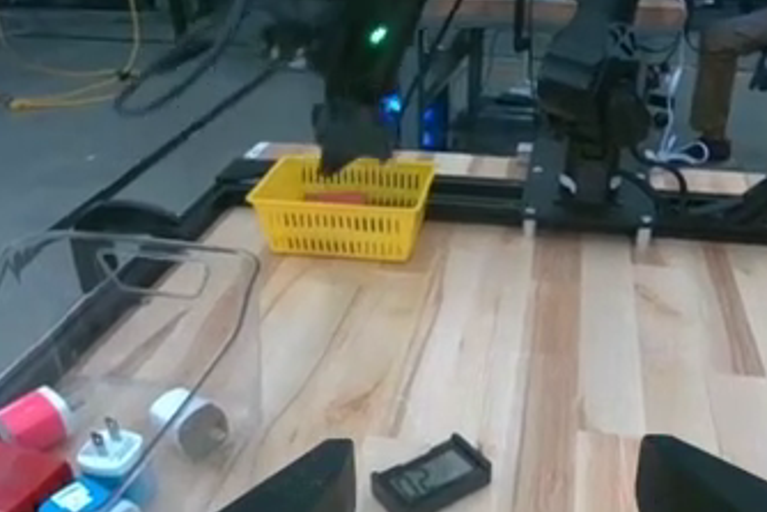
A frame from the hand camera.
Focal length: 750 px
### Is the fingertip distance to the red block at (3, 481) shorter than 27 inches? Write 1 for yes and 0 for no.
1

